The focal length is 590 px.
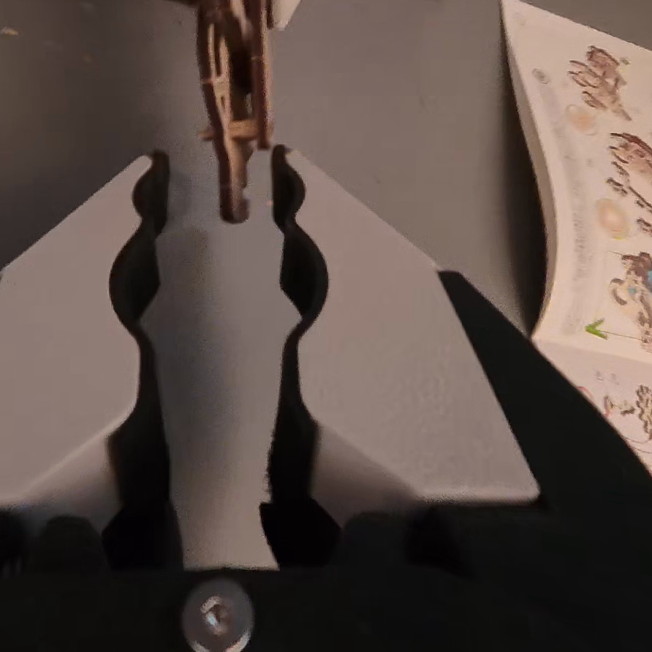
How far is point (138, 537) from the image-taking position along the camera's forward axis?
0.463 ft

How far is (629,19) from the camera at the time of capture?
0.942 feet

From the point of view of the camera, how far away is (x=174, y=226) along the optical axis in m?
0.17

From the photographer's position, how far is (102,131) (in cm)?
15.8

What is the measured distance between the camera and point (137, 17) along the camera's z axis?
16.8 cm
